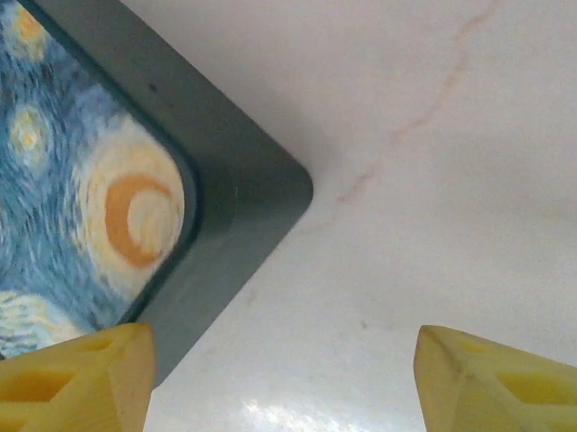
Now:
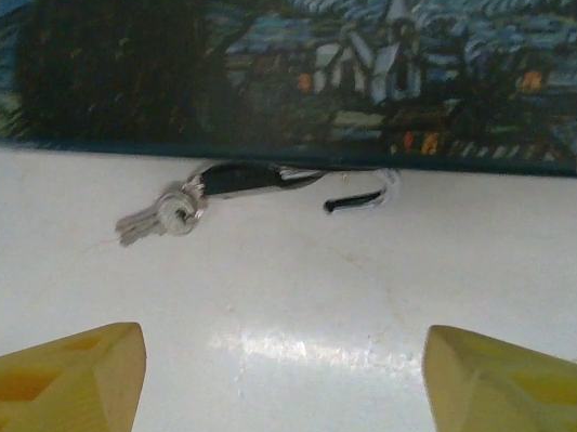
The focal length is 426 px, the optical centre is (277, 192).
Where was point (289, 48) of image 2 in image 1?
out of view
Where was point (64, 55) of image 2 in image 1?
out of view
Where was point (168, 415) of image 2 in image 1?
out of view
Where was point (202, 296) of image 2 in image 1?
out of view
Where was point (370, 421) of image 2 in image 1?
out of view
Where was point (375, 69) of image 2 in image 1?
out of view
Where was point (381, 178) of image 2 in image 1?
out of view
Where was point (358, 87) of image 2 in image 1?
out of view
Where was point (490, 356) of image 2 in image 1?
on the gripper
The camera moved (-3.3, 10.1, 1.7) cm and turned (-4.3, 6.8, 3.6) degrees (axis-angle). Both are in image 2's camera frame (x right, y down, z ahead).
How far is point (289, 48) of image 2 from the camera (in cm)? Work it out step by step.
Match in image 1: out of view, so can't triangulate
Depth ≈ 7.5 cm
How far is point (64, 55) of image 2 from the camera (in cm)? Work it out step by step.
Match in image 1: out of view, so can't triangulate
Depth ≈ 8.9 cm
